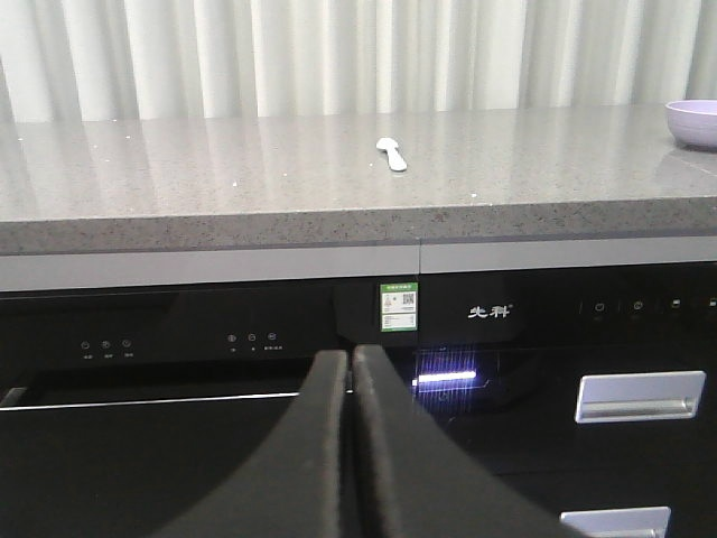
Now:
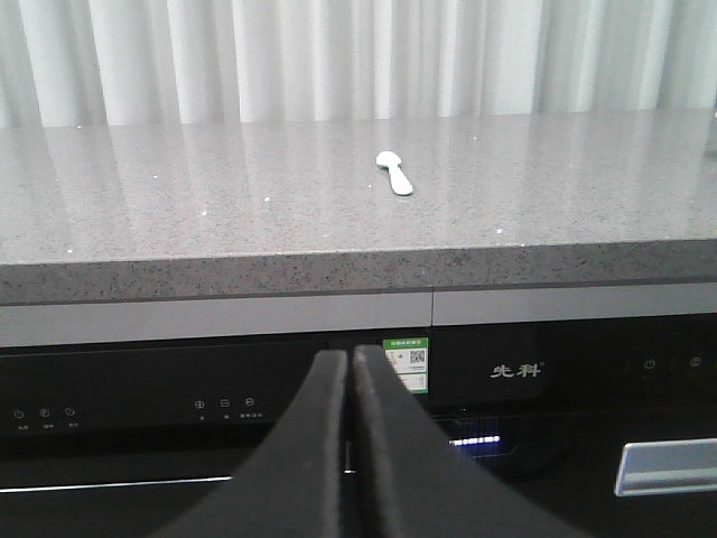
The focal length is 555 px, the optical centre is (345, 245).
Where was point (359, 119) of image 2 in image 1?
[363, 113]
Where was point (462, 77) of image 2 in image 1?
[455, 76]
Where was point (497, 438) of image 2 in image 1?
[473, 373]
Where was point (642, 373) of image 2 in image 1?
[593, 315]
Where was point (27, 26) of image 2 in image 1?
[70, 31]
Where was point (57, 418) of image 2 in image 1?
[116, 349]
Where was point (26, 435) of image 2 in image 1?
[90, 363]
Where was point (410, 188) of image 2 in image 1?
[404, 166]
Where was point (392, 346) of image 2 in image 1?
[388, 290]
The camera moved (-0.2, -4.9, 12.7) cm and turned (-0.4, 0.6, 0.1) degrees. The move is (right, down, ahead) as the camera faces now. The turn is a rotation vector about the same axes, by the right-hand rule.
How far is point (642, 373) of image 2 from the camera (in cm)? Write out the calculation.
Same point in image 1: (593, 315)
Lens distortion: small
Corrected for the turn = (593, 315) rotated by (0.4, -0.6, -0.1) degrees = (586, 310)
Disparity in y = 310 − 373 = -63 px
Pixels from centre = 310 − 245 = 65 px
Depth = (focal length × move down − pixels from centre × move ahead) / disparity = (555 × (-4.9) − 65 × 12.7) / (-63) = (-2719.5 − 825.5) / (-63) = -3545 / (-63) = 56.3 cm
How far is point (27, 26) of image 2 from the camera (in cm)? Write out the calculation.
Same point in image 1: (70, 31)
Lens distortion: small
Corrected for the turn = (70, 31) rotated by (0.4, -0.6, -0.1) degrees = (62, 26)
Disparity in x = 62 − 27 = 35 px
Pixels from centre = 62 − 345 = -283 px
Depth = (focal length × move right − pixels from centre × move ahead) / disparity = (555 × (-0.2) − (-283) × 12.7) / 35 = (-111 − (-3594.1)) / 35 = 3483.1 / 35 = 99.5 cm
